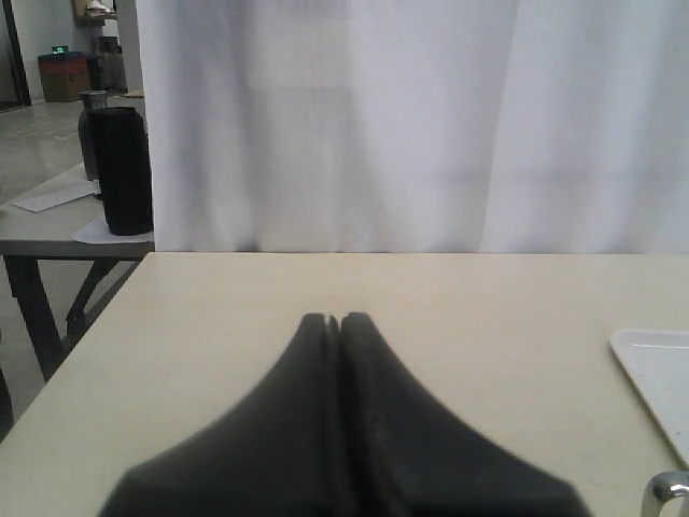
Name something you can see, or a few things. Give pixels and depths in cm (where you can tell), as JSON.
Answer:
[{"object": "dark cylinder", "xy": [122, 168], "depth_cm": 72.5}, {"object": "mug handle", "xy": [666, 494]}, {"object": "tray", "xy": [658, 378], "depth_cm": 47.9}]

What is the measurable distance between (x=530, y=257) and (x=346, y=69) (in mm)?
342

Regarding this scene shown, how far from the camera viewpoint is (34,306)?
2.595 ft

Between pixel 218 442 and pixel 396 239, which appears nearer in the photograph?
pixel 218 442

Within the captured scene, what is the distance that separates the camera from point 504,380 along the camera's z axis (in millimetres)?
473

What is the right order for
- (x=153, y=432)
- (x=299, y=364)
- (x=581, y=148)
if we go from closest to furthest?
1. (x=299, y=364)
2. (x=153, y=432)
3. (x=581, y=148)

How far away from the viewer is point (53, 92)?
4310 mm

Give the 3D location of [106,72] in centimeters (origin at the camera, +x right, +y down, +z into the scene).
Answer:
(-195.2, -133.2, 441.6)

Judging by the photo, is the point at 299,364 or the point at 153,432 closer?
the point at 299,364

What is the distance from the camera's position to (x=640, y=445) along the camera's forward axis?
15.99 inches

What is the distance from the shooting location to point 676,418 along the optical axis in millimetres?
430

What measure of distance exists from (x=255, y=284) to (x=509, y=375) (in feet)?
0.982

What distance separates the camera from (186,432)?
41.0 cm

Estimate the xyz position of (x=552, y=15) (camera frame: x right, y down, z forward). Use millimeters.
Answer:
(233, -242, 593)

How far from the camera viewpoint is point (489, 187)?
67.5cm

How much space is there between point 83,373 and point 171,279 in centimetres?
18.0

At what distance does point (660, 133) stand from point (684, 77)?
68mm

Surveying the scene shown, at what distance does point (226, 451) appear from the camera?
0.206 ft
